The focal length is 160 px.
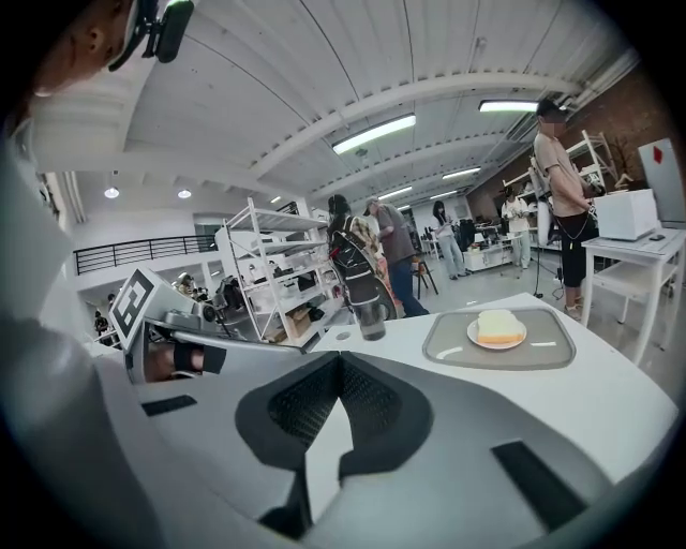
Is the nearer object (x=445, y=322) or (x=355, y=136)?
(x=445, y=322)

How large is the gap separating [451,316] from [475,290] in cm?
248.3

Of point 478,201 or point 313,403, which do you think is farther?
point 478,201

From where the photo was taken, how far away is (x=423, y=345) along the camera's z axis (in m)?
0.39

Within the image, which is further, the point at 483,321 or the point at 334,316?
the point at 334,316

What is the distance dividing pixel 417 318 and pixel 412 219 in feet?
19.85

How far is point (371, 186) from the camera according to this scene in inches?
178.94

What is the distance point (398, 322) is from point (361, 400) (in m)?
0.55

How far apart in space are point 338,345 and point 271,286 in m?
1.42

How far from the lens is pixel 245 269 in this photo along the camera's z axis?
5979 mm

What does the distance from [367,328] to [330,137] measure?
2899mm

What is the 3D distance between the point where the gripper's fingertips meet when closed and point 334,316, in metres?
2.52

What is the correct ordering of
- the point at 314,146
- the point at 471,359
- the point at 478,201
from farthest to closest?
the point at 478,201 > the point at 314,146 > the point at 471,359

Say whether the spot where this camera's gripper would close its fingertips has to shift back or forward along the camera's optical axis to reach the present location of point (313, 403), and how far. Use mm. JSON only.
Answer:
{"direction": "back", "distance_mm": 26}

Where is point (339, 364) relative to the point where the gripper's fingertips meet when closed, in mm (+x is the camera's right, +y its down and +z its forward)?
(5, 9, -6)

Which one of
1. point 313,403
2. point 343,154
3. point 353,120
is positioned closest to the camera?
point 313,403

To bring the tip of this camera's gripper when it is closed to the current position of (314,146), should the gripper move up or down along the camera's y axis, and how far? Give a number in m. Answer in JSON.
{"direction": "up", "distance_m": 2.151}

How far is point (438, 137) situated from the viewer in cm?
252.4

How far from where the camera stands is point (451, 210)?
529.7 centimetres

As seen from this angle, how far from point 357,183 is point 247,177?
2889 millimetres

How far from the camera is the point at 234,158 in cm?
190.8

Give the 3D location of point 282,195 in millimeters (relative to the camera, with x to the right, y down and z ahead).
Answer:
(-1276, -1613, 3172)

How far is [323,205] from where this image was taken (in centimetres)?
491.8

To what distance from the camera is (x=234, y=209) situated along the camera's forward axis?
525.8 centimetres

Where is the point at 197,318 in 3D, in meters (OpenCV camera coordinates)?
(-0.156, 0.052, 0.137)

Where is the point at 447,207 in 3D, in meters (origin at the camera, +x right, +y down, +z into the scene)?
(4.024, -2.432, 5.332)

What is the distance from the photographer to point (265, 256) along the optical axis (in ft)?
5.60
